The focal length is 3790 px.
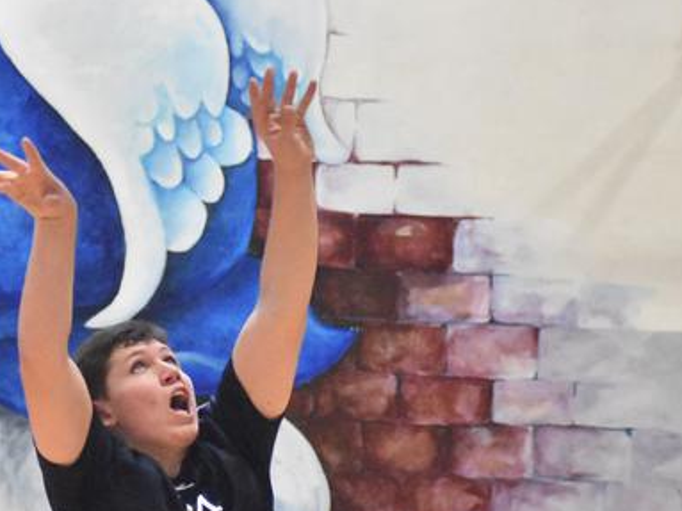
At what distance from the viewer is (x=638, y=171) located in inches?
547

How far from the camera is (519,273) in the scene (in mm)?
13688

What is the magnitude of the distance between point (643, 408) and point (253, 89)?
6.79 m

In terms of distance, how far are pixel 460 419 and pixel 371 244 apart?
0.70 m

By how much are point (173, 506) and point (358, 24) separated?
23.4ft

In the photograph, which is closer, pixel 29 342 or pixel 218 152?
pixel 29 342

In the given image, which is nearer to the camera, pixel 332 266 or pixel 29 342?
pixel 29 342

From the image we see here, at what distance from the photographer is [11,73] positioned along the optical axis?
13321 mm

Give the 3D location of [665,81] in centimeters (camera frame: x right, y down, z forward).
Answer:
(119, -64, 1396)

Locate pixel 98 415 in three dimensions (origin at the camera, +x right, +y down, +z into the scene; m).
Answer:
(-0.44, 0.29, 6.87)

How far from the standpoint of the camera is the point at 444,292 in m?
13.6

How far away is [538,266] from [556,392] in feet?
1.52

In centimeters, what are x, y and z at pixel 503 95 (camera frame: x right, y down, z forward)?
(59, -58, 1381)

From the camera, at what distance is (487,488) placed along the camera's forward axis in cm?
1357

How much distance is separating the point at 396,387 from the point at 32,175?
709 centimetres

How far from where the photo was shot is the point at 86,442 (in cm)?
653

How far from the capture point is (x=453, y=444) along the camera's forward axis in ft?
44.5

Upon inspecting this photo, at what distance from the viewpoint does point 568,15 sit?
13.9 meters

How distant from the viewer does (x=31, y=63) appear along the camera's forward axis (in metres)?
13.3

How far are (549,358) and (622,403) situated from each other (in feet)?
1.02
